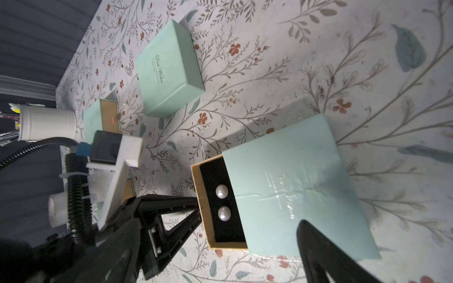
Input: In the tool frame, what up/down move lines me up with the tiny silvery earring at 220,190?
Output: Down: 3.6 centimetres
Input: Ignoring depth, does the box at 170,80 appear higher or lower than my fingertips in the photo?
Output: Higher
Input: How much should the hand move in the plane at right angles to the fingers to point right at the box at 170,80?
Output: Left: 6.5 centimetres, up: 5.9 centimetres
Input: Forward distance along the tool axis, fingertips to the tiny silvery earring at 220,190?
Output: 6.9 centimetres
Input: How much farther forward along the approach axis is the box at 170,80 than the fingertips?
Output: 15.2 centimetres
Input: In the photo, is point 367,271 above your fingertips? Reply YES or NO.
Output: NO
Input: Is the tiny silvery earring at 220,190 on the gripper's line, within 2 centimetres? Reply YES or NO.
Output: NO
